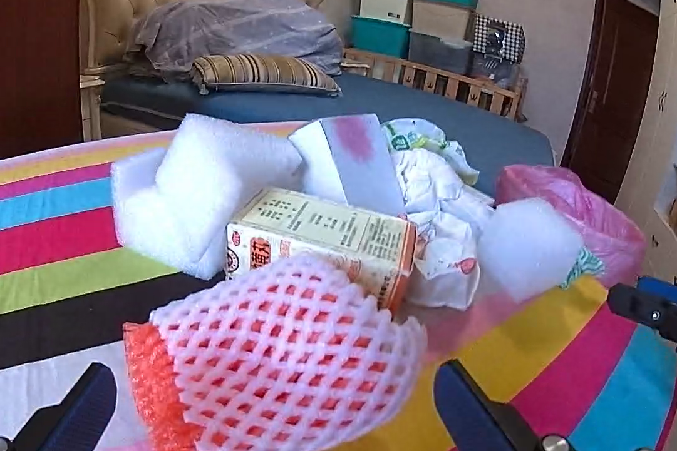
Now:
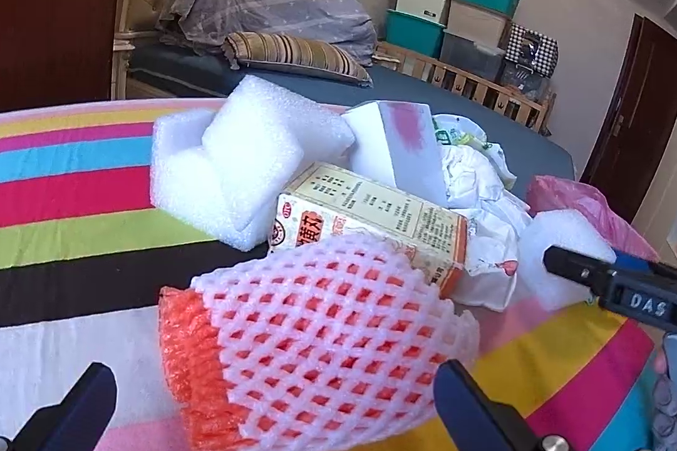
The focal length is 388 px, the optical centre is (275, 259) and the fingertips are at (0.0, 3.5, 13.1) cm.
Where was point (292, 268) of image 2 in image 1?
[237, 295]
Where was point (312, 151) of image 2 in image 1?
[254, 179]
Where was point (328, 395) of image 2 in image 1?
[276, 410]
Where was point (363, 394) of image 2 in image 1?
[308, 406]
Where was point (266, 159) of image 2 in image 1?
[209, 193]
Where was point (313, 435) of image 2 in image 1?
[264, 447]
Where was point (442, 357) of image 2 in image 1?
[382, 365]
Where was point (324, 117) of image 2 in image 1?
[268, 143]
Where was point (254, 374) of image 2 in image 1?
[207, 396]
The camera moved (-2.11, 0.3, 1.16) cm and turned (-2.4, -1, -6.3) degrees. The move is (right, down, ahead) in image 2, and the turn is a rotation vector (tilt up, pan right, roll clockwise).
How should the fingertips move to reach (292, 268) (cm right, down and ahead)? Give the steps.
In image 1: (237, 295)
Lens distortion: small
With the camera's turn undone = (237, 295) rotated by (2.4, 1, 6.3) degrees = (241, 275)
Disparity in x = 241 - 292 = -51 px
Pixels from centre = 241 - 275 = -34 px
Depth = (focal length * move right - pixels from centre * move ahead) / disparity = (388 * (-2.11) - (-34) * 1.16) / (-51) = (-818.68 - (-39.44)) / (-51) = -779.24 / (-51) = 15.3 cm
Right of the camera = (x - centre x) * depth / focal length = (292 - 275) * 15.3 / 388 = 0.7 cm
Down from the camera = (y - centre y) * depth / focal length = (268 - 259) * 15.3 / 388 = 0.4 cm
From the fingertips = (right, down, depth) - fingertips = (0.7, 0.4, 15.3) - (0.0, 3.5, 13.1) = (0.7, -3.1, 2.2) cm
Would the fingertips close on that exact spot? no
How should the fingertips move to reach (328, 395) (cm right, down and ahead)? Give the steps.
In image 1: (276, 410)
Lens distortion: small
With the camera's turn undone = (276, 410) rotated by (2.4, 1, 6.3) degrees = (267, 391)
Disparity in x = 267 - 328 = -61 px
Pixels from centre = 267 - 275 = -8 px
Depth = (focal length * move right - pixels from centre * move ahead) / disparity = (388 * (-2.11) - (-8) * 1.16) / (-61) = (-818.68 - (-9.28)) / (-61) = -809.4 / (-61) = 13.3 cm
Right of the camera ≈ 1.9 cm
Down from the camera ≈ 4.9 cm
From the fingertips = (right, down, depth) - fingertips = (1.9, 4.9, 13.3) - (0.0, 3.5, 13.1) = (1.9, 1.4, 0.2) cm
Would the fingertips close on that exact spot? maybe
